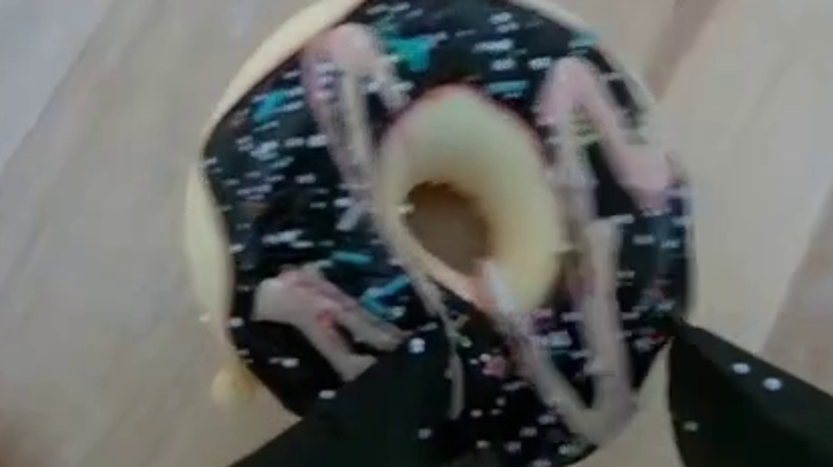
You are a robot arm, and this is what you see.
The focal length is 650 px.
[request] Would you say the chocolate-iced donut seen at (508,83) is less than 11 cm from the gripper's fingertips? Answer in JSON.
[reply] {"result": true}
